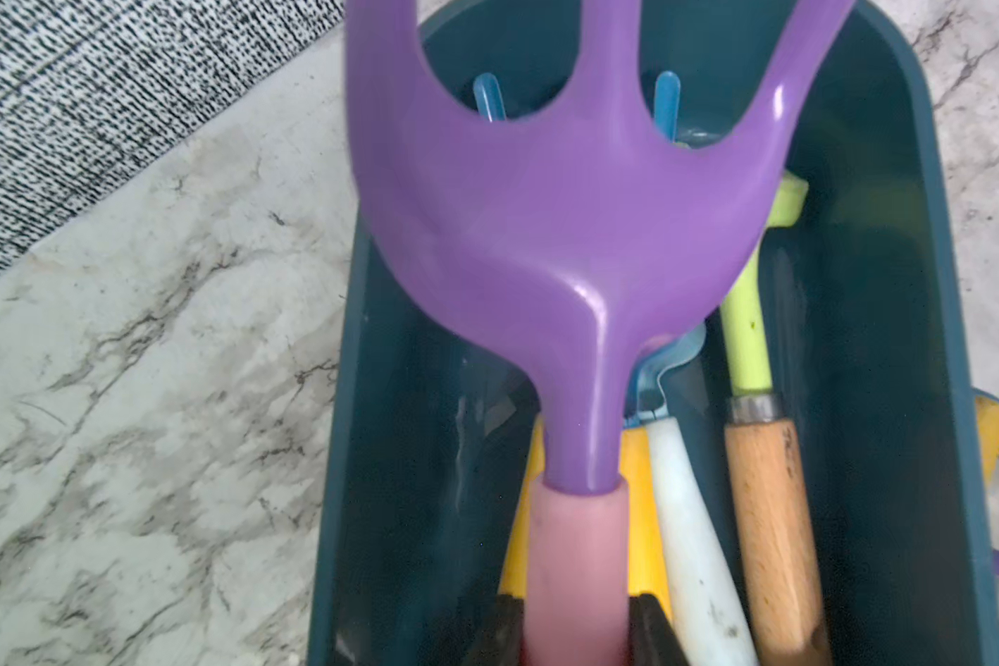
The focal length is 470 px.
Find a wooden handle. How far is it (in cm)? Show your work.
Pixel: (765, 473)
Endpoints: (743, 564), (814, 553)
Size in pixels = sqrt((814 - 743)^2 + (564 - 553)^2) = 72 px
Real size ≈ 2.1 cm
Distance = focal length * real size / size in pixels = 470 * 2.1 / 72 = 13.7 cm
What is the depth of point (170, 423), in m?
0.193
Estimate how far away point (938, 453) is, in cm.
11.6
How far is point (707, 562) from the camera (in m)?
0.148
